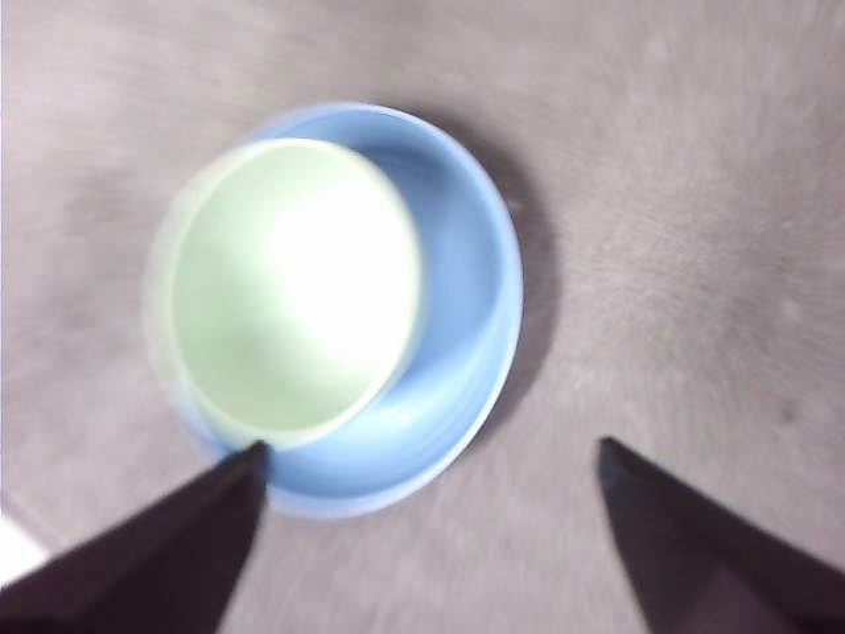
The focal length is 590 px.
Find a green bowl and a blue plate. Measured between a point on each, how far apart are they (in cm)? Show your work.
Green bowl: pixel (285, 304), depth ≈ 30.8 cm
Blue plate: pixel (388, 452), depth ≈ 28.1 cm
Gap in the image plane ≈ 8.9 cm
Depth gap = 30.8 - 28.1 = 2.7 cm
Straight-line distance = √(gap in the image plane² + depth gap²) = √(8.9² + 2.7²) = 9.3 cm
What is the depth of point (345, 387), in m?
0.26
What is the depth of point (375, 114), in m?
0.28
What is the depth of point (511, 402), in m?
0.27
